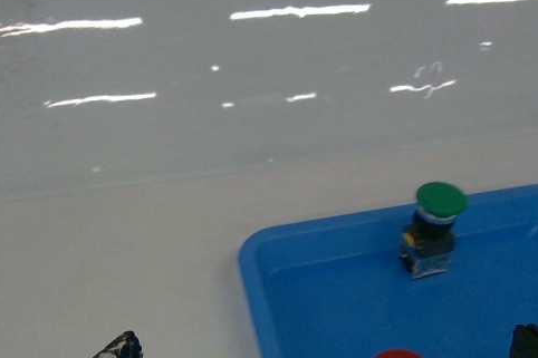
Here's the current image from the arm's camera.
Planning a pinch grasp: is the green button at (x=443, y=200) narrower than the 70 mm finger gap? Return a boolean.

true

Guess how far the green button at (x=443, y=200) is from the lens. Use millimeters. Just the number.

337

